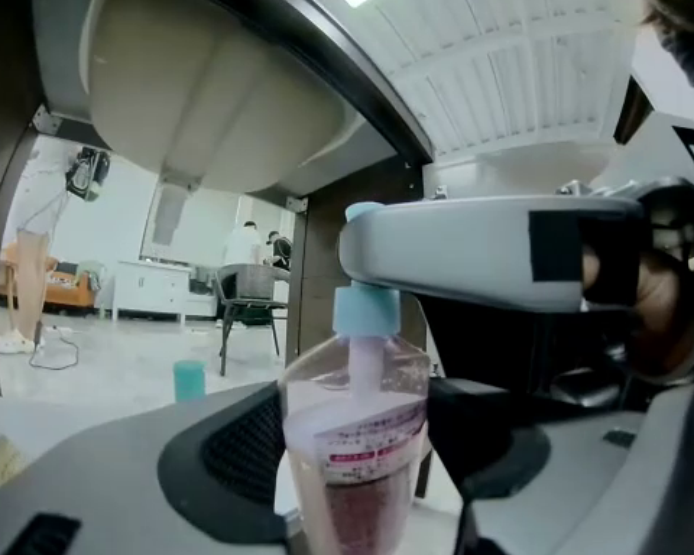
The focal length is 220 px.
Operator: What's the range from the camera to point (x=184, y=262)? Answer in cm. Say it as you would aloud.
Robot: three hundred nineteen centimetres
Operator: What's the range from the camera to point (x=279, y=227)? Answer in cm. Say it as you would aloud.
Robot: four hundred sixty-three centimetres
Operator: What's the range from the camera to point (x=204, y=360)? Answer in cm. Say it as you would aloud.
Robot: one hundred twenty-one centimetres
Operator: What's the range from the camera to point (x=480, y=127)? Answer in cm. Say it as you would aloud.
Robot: two hundred forty-seven centimetres
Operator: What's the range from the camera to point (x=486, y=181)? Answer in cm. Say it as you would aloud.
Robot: thirty-one centimetres
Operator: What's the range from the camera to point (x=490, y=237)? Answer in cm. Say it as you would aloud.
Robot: five centimetres
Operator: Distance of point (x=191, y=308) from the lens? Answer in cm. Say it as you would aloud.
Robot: three hundred twelve centimetres
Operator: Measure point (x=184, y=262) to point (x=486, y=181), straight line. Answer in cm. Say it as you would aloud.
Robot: four hundred thirteen centimetres
